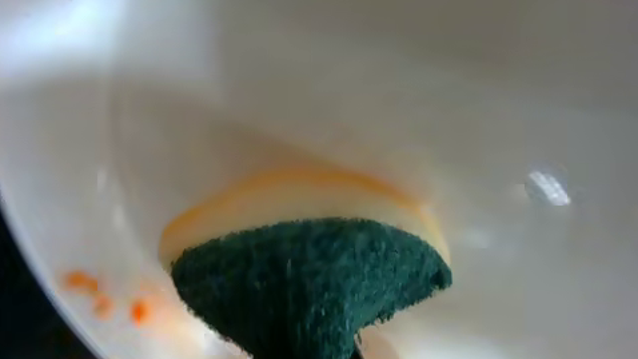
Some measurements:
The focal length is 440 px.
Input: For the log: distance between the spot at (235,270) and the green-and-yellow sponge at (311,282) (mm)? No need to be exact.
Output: 14
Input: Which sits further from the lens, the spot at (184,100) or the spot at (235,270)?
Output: spot at (184,100)
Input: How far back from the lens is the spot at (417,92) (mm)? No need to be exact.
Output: 106
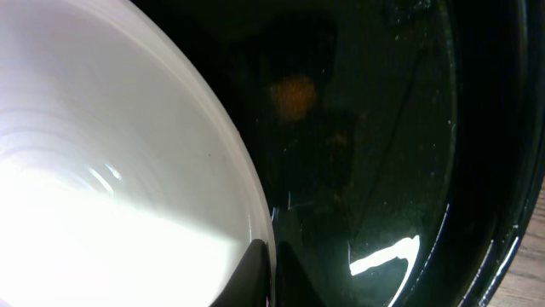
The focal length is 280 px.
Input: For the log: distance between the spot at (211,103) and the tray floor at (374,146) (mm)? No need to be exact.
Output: 62
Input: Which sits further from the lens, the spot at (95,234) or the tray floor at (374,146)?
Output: spot at (95,234)
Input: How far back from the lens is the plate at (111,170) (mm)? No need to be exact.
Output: 114
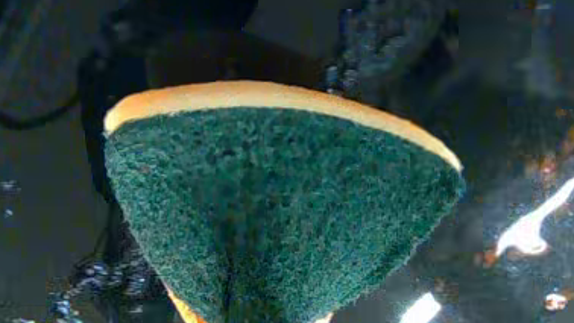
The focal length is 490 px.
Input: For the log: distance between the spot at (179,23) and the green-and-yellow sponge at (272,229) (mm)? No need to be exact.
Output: 55
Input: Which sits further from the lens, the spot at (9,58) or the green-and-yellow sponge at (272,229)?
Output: spot at (9,58)
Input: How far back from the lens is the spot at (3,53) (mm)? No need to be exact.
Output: 105
